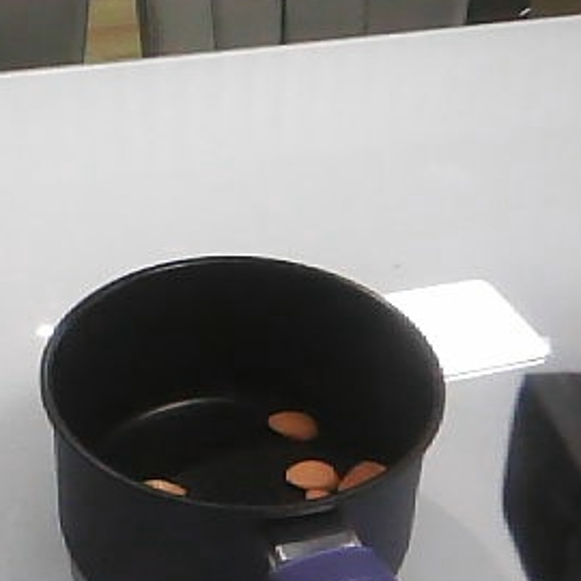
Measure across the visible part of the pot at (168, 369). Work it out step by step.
Actual size ≈ 14.5 cm
Edges: (65, 536), (417, 491)
Apparent size = √((417 - 65)² + (536 - 491)²) = 355 px
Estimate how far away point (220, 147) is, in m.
0.815
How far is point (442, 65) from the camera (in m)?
0.969
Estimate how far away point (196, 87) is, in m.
0.916
